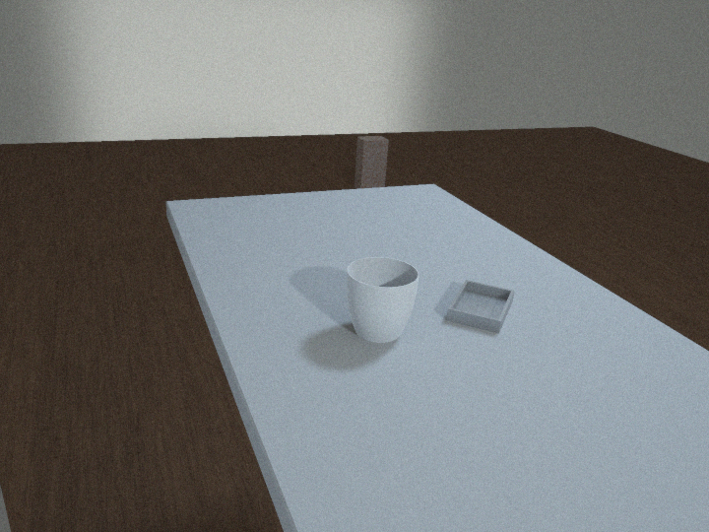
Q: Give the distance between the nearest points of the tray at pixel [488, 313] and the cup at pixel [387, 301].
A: about 6 cm
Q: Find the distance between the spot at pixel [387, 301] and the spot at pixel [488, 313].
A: about 17 cm
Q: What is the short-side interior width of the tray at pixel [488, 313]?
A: about 6 cm
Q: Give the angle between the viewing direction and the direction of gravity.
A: about 66°
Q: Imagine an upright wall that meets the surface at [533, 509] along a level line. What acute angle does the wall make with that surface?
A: about 90°
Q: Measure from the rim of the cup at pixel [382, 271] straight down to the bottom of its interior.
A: about 7 cm
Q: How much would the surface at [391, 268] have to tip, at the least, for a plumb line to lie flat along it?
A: about 2°
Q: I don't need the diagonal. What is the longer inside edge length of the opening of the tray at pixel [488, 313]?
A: about 8 cm
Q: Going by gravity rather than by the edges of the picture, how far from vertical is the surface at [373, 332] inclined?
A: about 18°
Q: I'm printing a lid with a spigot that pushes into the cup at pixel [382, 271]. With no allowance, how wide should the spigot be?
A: about 8 cm
